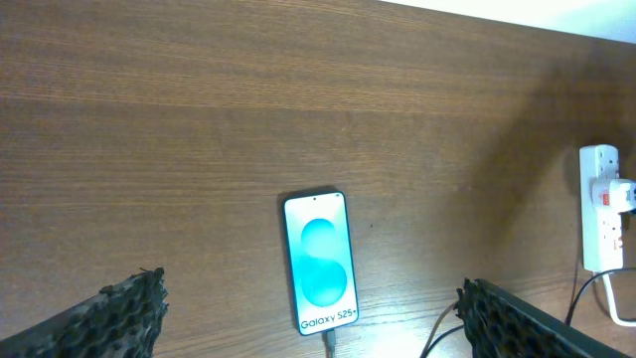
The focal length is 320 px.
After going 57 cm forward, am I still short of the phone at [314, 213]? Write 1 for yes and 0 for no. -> 0
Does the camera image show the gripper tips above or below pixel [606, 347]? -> above
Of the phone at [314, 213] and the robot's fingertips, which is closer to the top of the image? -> the phone at [314, 213]
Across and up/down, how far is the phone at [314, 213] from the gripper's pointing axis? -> left 0.4 cm, down 12.6 cm
